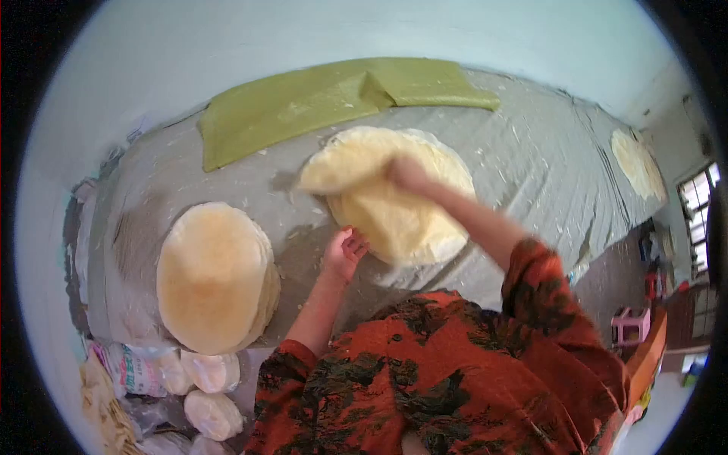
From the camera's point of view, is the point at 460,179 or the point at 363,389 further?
the point at 460,179

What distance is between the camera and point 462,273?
574 mm

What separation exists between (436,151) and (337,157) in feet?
0.974

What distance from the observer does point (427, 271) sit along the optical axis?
569mm

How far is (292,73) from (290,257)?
631mm

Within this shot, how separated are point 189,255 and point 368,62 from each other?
86.6 cm

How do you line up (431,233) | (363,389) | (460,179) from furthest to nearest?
(460,179) > (431,233) > (363,389)

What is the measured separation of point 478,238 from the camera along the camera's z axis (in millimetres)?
356

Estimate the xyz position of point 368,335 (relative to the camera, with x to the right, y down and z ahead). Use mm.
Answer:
(-3, 138, 317)

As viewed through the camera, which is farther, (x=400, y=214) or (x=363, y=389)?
(x=400, y=214)

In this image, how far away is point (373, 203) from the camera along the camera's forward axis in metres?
0.594

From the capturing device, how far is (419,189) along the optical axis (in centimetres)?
38.9

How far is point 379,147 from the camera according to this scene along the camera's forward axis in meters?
0.629

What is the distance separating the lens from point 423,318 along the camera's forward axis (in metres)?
0.324

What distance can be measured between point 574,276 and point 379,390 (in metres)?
1.300

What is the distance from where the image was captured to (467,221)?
35.5cm

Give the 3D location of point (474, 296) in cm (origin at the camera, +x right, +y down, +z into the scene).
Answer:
(27.0, 15.0, 55.7)

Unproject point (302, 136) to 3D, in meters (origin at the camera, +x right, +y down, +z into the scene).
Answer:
(-0.213, -0.322, 0.660)

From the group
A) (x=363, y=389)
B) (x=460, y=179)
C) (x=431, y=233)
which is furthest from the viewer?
(x=460, y=179)

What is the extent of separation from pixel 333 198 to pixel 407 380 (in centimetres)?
48.9

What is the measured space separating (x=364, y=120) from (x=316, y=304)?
0.572 m

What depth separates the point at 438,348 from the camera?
25.8 centimetres
